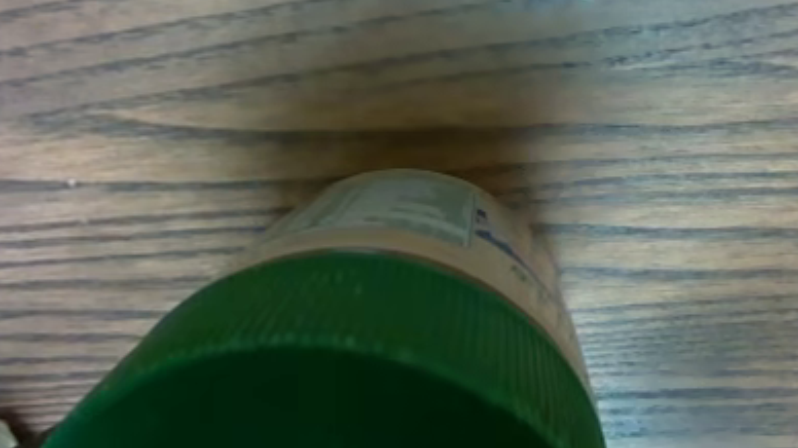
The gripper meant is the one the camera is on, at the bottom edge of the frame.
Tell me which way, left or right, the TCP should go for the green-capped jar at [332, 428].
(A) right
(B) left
B
